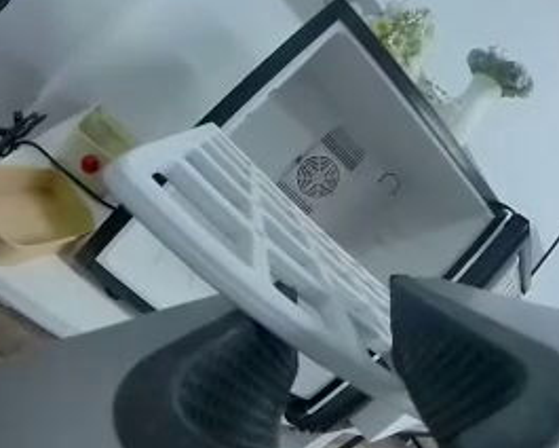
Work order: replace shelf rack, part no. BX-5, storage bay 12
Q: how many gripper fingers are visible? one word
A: Two
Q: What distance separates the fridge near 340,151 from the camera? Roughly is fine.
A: 56 centimetres
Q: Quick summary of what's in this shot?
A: A gripper with dark ribbed fingertips is at a white slatted rack in front of an open mini fridge with a white interior, with flowers and a tan container nearby.
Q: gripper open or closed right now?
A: It's partly open, with a gap between the two fingers.
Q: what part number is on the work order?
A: Part no. BX-5
